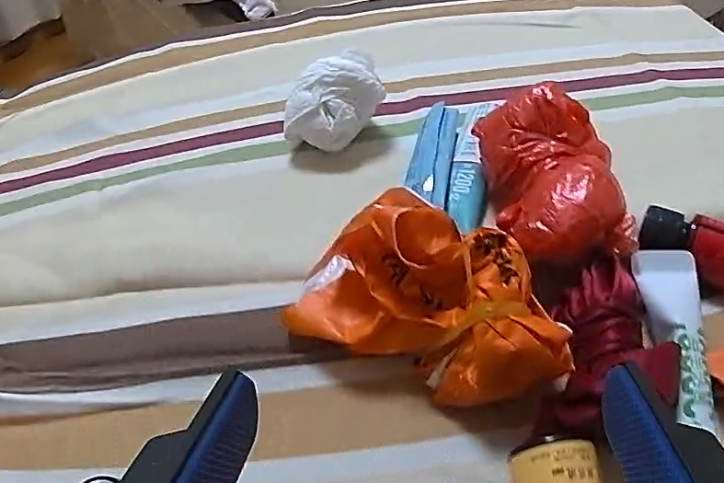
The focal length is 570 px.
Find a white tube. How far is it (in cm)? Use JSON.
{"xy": [679, 333], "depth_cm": 15.8}
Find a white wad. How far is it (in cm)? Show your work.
Position in the image: (334, 98)
Edge pixels: (310, 145), (359, 54)
Size in pixels = sqrt((359 - 310)^2 + (145 - 54)^2) = 103 px
Physical size: about 4.7 cm
Distance from the camera = focal length * physical size / size in pixels = 570 * 4.7 / 103 = 26.0 cm
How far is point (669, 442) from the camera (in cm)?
8.5
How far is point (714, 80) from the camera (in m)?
0.291
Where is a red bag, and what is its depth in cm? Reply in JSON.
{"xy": [550, 177], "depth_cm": 19.1}
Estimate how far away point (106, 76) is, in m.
0.338
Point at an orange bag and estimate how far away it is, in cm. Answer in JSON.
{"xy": [430, 296], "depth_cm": 16.6}
